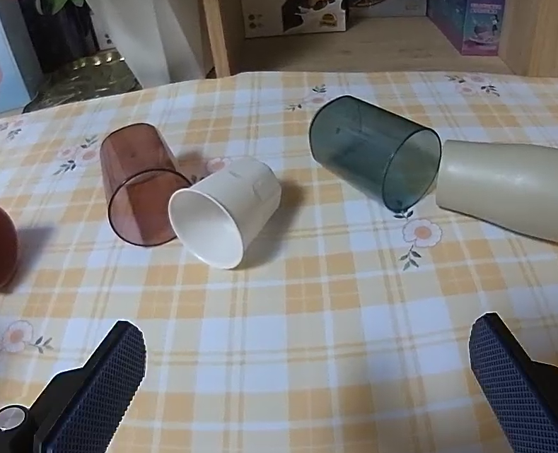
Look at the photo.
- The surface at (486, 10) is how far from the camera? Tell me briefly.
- 53.7 cm or so.
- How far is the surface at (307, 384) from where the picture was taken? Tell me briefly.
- It's about 24.5 cm away.
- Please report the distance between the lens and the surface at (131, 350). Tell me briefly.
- It's 10.5 cm away.
